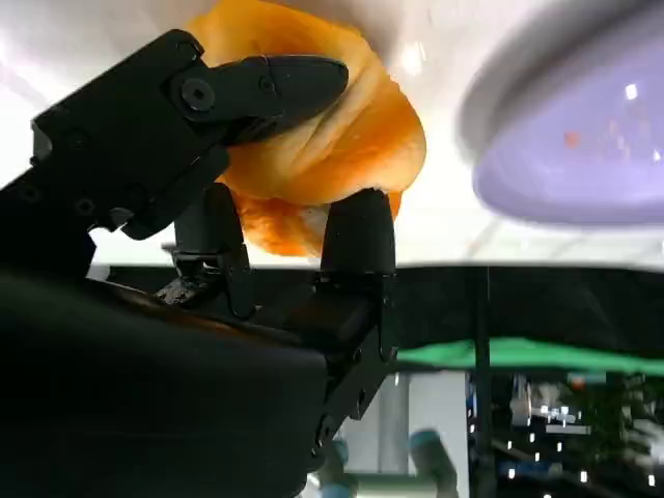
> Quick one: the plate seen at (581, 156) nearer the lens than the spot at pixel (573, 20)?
No.
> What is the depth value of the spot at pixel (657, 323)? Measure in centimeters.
Approximately 74.7 centimeters.
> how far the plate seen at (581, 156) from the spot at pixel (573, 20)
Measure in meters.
Approximately 0.090 meters.
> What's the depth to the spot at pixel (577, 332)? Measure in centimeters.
Approximately 75.8 centimeters.
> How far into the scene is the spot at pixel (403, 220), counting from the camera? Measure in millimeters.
Approximately 316 millimeters.
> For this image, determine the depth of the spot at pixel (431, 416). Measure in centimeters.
Approximately 220.1 centimeters.
